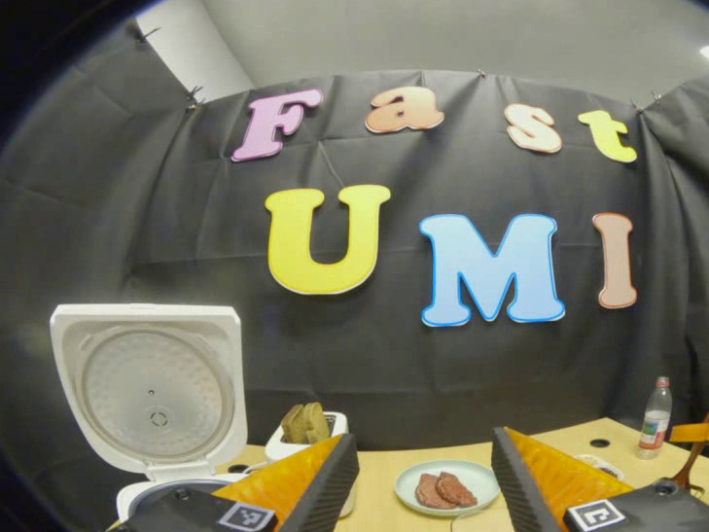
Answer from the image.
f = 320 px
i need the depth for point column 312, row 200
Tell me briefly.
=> 84.3 cm from the camera.
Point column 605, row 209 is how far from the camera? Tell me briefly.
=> About 67.7 cm from the camera.
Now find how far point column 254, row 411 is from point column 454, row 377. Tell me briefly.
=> Looks like 57.2 cm.
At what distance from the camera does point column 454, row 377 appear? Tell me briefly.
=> Looks like 70.9 cm.
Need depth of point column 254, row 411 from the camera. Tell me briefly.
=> Looks like 76.2 cm.
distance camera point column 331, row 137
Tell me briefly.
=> About 90.5 cm from the camera.
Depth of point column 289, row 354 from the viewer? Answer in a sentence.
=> It's 77.4 cm away.
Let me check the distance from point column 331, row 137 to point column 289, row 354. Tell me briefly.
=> Close to 72.9 cm.
